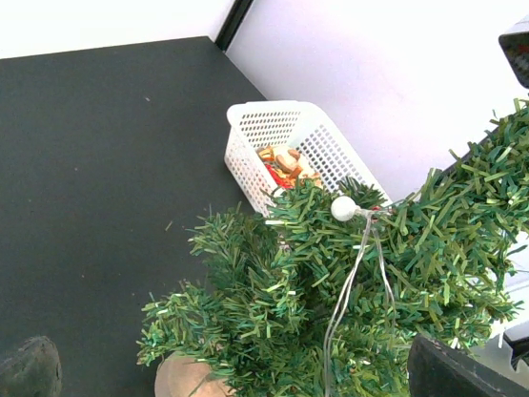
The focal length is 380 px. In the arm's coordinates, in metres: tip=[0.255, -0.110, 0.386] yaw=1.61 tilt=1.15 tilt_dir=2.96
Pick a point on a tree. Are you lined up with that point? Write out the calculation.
Tree: pixel (309, 255)
Spot straight below the gripper: below the image
Error right in the image ≈ 0.087 m
Error up in the image ≈ 0.101 m
Image right, in the arm's axes = (cos(yaw), sin(yaw)) = (cos(1.61), sin(1.61)) = (-0.039, 0.999)
Image up, in the arm's axes = (-sin(yaw), cos(yaw)) = (-0.999, -0.039)
Move = error right × image right + error up × image up = 0.087 × (-0.039, 0.999) + 0.101 × (-0.999, -0.039) = (-0.104, 0.083) m
New position = tip + move = (0.255, -0.110) + (-0.104, 0.083) = (0.151, -0.027) m
Length of the move = √((-0.104)² + 0.083²) = 0.133 m
Lined up (within 0.02 m)? 0.133 ≥ 0.02, so no
